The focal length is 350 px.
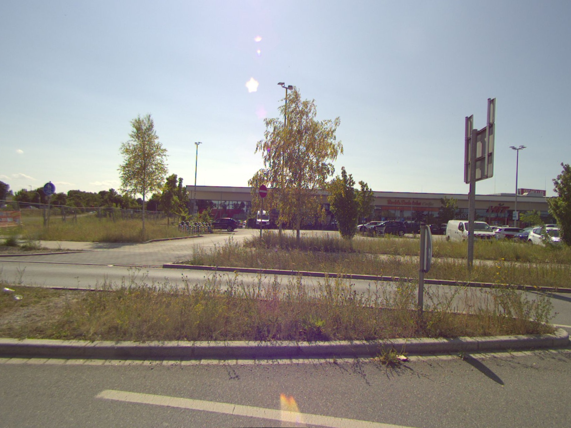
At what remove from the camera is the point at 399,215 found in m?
57.6

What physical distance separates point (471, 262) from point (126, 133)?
1768cm

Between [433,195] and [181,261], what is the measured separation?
197 ft

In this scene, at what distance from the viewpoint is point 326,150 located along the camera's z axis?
17.8 metres

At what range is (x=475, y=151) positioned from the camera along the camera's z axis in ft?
34.8

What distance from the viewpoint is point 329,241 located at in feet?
49.1

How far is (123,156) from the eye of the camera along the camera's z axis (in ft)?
63.7

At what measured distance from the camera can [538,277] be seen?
920 cm

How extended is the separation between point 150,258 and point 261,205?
7.75 m

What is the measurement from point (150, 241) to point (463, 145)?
13.0 meters

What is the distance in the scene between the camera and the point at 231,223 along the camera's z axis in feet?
137

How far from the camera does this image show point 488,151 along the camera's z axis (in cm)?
966

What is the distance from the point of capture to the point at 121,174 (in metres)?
18.8

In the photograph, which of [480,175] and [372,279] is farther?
[480,175]

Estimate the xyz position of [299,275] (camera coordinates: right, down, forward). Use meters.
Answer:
(0.35, 1.51, 8.91)

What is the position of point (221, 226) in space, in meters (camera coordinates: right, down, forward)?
(-7.65, 1.44, 41.88)

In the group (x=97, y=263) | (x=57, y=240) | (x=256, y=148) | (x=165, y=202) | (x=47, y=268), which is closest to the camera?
(x=47, y=268)

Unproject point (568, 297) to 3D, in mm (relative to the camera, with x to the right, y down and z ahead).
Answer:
(5884, 1679, 7517)

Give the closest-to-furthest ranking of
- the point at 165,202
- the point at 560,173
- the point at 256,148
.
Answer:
1. the point at 256,148
2. the point at 560,173
3. the point at 165,202

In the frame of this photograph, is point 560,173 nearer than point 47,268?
No

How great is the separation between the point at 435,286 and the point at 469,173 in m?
4.15

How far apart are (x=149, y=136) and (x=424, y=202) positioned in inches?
2160

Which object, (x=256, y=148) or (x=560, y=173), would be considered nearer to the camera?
(x=256, y=148)
